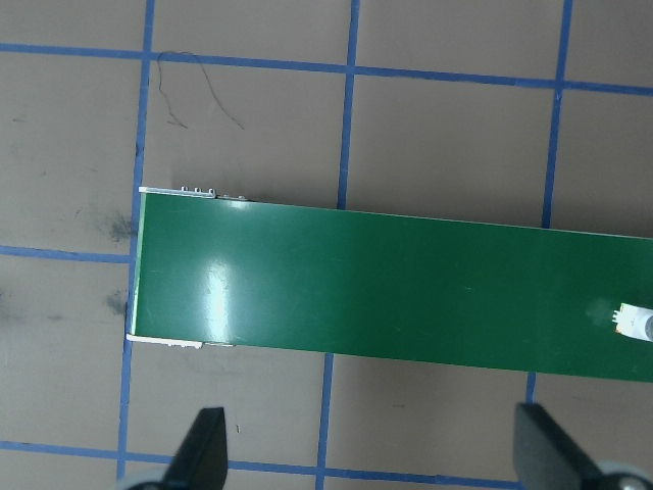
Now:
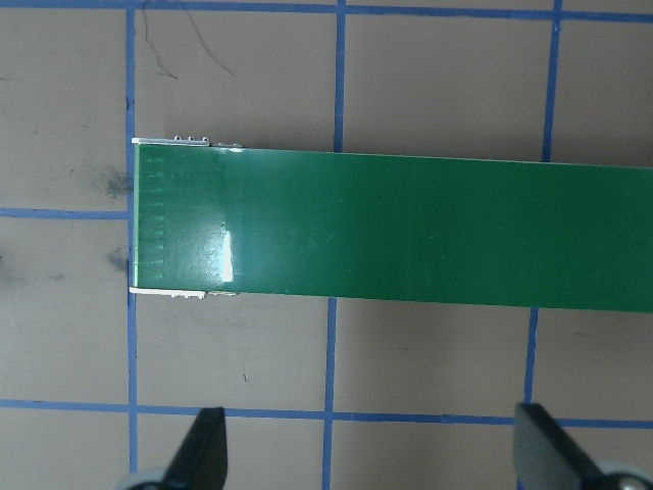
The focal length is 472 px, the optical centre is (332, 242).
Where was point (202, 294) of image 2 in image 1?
[199, 344]
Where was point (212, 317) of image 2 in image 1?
[207, 366]
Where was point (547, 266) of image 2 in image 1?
[545, 332]
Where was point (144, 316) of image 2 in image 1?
[139, 362]
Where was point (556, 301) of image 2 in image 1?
[554, 367]
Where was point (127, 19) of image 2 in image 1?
[142, 70]
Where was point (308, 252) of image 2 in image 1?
[307, 307]
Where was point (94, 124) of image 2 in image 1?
[103, 168]
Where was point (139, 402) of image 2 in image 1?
[128, 449]
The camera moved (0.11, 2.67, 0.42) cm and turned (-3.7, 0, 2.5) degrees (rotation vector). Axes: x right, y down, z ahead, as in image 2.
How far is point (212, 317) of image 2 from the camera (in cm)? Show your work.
Same point in image 1: (207, 366)
Lens distortion: small
With the camera's turn undone = (207, 366) rotated by (3.7, 0, -2.5) degrees = (214, 339)
Shift in y = 339 - 317 = 22 px
Pixels from centre = 339 - 242 = 97 px
Depth = (focal length * move down - pixels from centre * move ahead) / shift = (472 * 2.67 - 97 * 0.42) / 22 = (1260.24 - 40.74) / 22 = 1219.5 / 22 = 55.4 cm
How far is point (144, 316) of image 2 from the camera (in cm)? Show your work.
Same point in image 1: (139, 362)
Lens distortion: small
With the camera's turn undone = (139, 362) rotated by (3.7, 0, -2.5) degrees = (147, 338)
Shift in y = 338 - 316 = 22 px
Pixels from centre = 338 - 242 = 96 px
Depth = (focal length * move down - pixels from centre * move ahead) / shift = (472 * 2.67 - 96 * 0.42) / 22 = (1260.24 - 40.32) / 22 = 1219.92 / 22 = 55.5 cm
